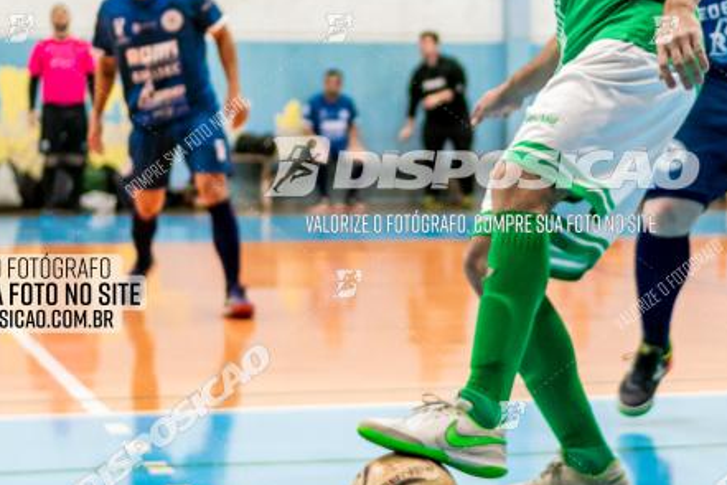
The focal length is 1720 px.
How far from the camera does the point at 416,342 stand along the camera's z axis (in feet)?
28.1

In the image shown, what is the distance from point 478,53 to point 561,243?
16273 millimetres

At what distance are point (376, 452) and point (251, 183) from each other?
14816mm

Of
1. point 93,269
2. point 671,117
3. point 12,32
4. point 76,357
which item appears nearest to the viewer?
point 671,117

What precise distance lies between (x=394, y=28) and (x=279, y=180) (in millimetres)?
2295

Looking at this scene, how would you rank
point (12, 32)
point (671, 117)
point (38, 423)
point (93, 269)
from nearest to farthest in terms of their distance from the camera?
point (671, 117)
point (38, 423)
point (93, 269)
point (12, 32)

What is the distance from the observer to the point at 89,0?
1981 cm

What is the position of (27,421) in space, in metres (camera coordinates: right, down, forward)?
(-1.21, 0.64, 6.34)

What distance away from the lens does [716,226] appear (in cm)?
1755

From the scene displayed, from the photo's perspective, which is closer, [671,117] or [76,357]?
[671,117]

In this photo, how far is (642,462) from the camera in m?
5.43

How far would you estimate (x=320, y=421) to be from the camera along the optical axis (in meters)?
6.28

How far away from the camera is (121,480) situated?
5.14 m

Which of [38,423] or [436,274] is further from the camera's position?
[436,274]

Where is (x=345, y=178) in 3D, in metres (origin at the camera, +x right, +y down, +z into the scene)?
(-0.21, -0.74, 20.15)

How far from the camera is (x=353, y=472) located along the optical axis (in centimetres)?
533

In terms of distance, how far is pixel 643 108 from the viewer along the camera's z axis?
4309 millimetres

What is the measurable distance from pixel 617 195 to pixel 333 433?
1972 mm

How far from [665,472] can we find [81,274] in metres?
7.14

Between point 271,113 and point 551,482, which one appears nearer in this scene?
point 551,482

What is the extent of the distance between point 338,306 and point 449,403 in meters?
6.04

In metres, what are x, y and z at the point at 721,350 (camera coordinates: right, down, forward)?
(1.74, 0.53, 8.29)

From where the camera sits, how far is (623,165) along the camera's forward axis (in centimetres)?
439
